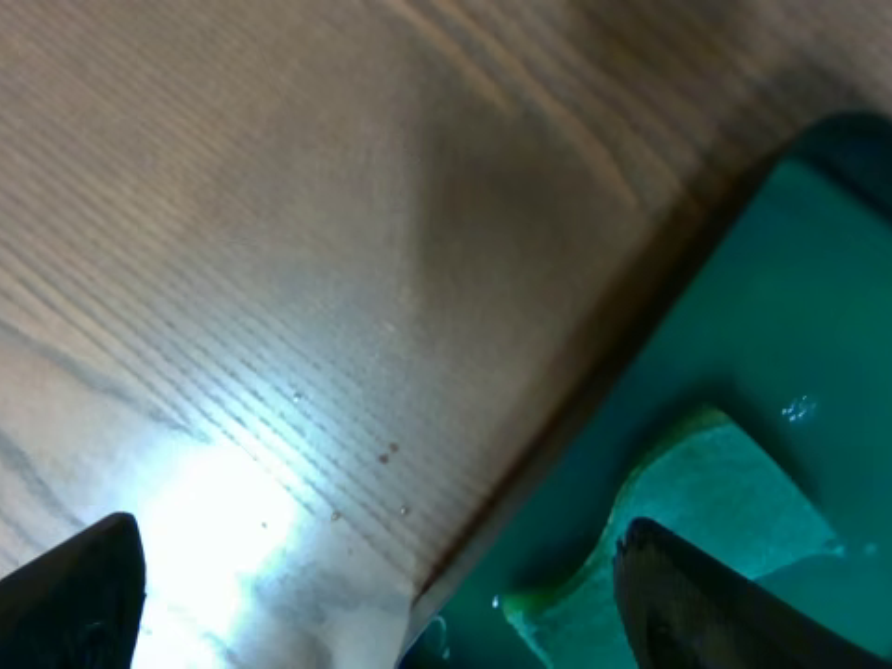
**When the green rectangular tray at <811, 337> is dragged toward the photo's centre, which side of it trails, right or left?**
Right

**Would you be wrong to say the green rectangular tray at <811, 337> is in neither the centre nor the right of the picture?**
Yes

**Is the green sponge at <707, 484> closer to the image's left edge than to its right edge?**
No

